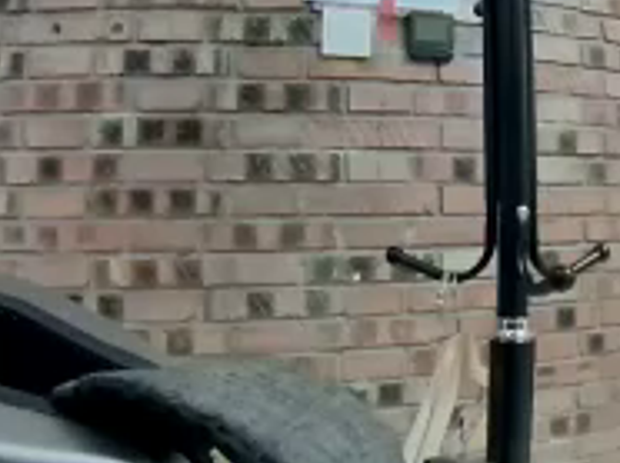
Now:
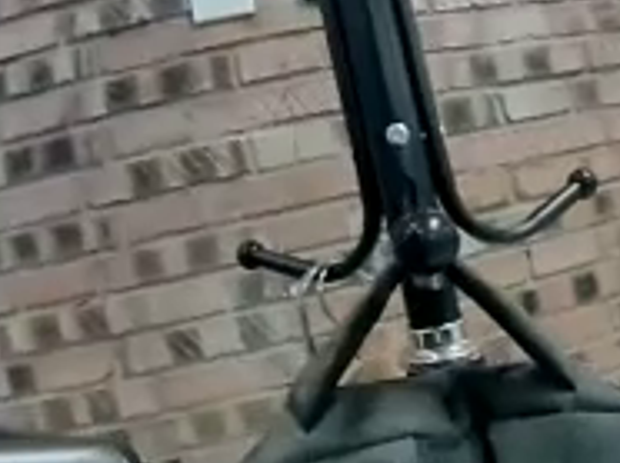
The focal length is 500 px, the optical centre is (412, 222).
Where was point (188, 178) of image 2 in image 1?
[292, 175]
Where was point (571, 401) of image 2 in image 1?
moved
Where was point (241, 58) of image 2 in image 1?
[351, 91]
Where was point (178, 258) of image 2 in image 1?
[270, 235]
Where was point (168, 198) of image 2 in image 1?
[272, 187]
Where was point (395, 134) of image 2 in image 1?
[519, 214]
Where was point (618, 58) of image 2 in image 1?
out of view
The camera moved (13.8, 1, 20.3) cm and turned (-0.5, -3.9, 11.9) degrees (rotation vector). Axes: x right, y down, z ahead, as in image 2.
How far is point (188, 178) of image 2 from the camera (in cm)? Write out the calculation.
Same point in image 1: (292, 175)
Lens distortion: too large to triangulate
Depth ≈ 62.4 cm
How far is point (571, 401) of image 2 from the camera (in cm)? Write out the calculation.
Same point in image 1: it moved, so can't triangulate
Depth ≈ 19.5 cm
